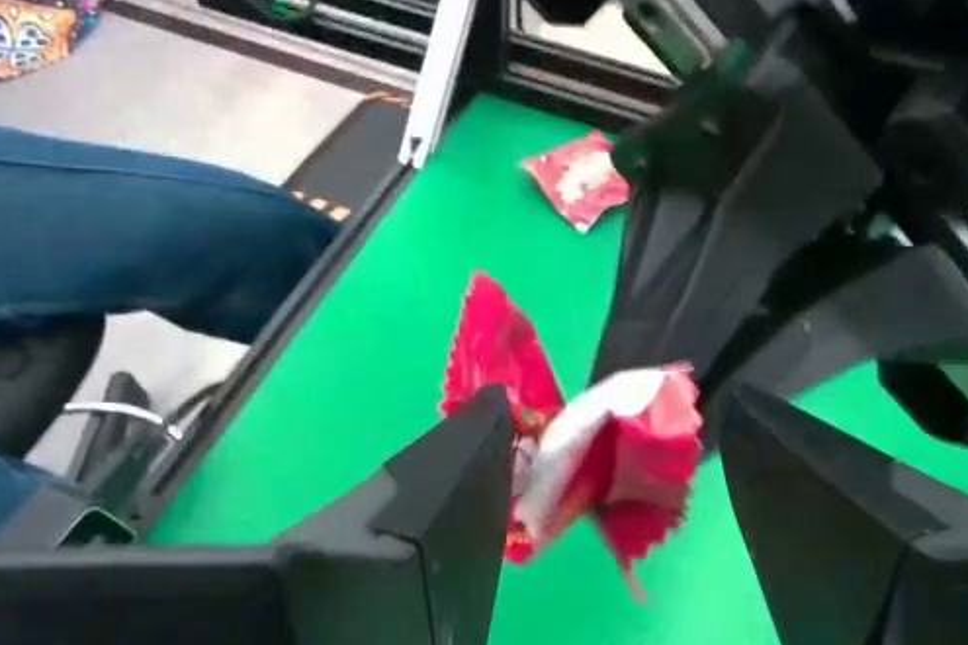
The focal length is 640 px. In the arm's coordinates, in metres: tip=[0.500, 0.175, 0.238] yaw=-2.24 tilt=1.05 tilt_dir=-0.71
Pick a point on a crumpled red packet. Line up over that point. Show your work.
Crumpled red packet: at (611, 452)
Where the gripper would land: (613, 426)
Gap right in the picture ≈ -0.001 m
Gap up in the picture ≈ -0.006 m
Picture right, in the arm's axes = (cos(yaw), sin(yaw)) = (cos(-2.24), sin(-2.24)) = (-0.620, -0.784)
Picture up, in the arm's axes = (-sin(yaw), cos(yaw)) = (0.784, -0.620)
Move = gap right × picture right + gap up × picture up = -0.001 × (-0.620, -0.784) + (-0.006) × (0.784, -0.620) = (-0.004, 0.005) m
Target = tip + move = (0.500, 0.175) + (-0.004, 0.005) = (0.496, 0.180) m
Distance to move = √((-0.004)² + 0.005²) = 0.006 m
Lined up before the move (within 0.02 m)? 0.006 < 0.02, so yes
